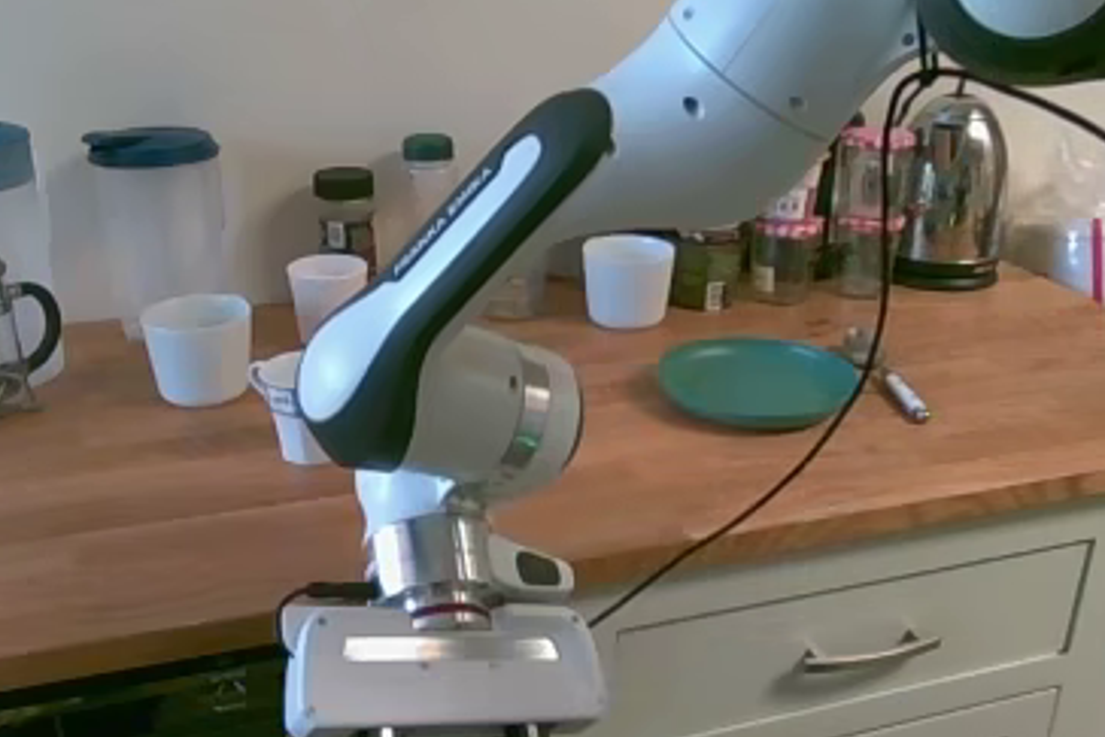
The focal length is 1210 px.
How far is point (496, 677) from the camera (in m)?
0.737
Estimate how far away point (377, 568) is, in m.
0.751
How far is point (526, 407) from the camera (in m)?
0.714
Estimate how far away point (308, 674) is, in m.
0.693
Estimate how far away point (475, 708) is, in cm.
72.2
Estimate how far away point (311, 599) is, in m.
0.735
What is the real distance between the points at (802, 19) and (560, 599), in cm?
38.1
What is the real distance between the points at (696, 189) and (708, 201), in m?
0.012
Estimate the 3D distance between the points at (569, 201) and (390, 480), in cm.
24.2
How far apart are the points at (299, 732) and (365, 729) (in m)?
0.043
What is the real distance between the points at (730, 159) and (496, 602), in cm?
31.5
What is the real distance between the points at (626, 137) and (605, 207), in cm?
3.7
